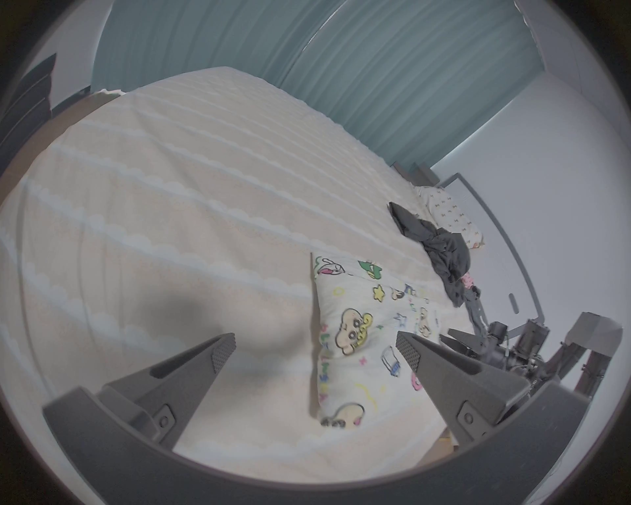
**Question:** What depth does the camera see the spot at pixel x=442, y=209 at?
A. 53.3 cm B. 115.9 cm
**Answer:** B

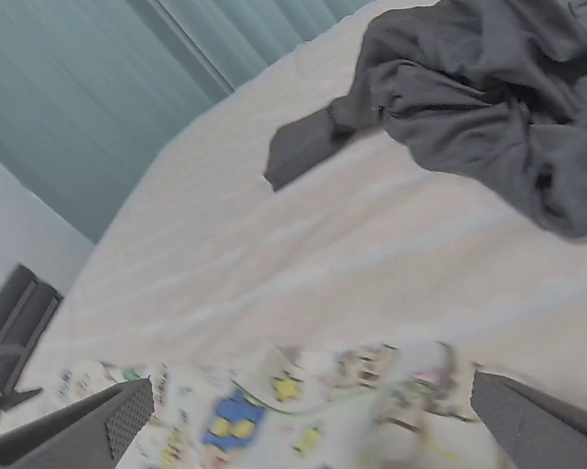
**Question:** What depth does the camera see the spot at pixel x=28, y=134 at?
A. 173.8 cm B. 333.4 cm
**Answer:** A

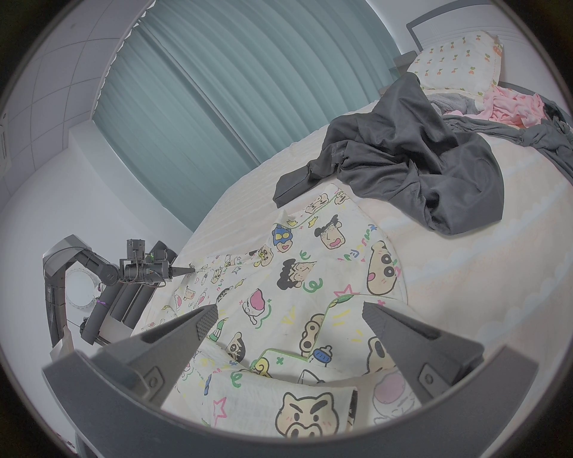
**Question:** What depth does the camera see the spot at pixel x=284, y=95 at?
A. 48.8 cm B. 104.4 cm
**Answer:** B

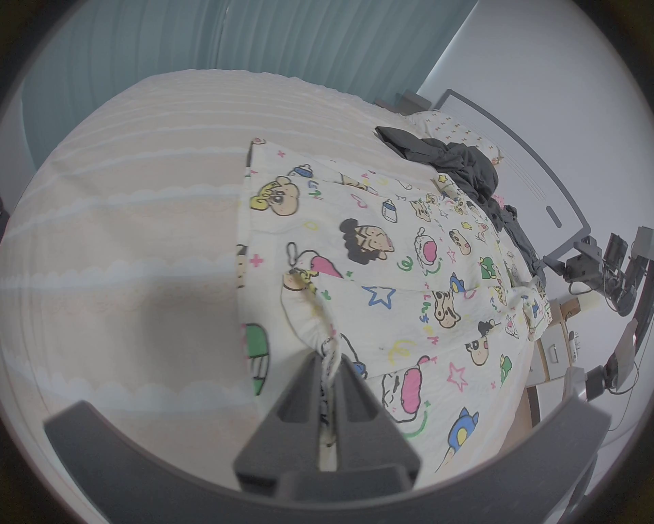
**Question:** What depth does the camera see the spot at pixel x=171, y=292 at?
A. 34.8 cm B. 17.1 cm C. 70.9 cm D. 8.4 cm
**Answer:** D

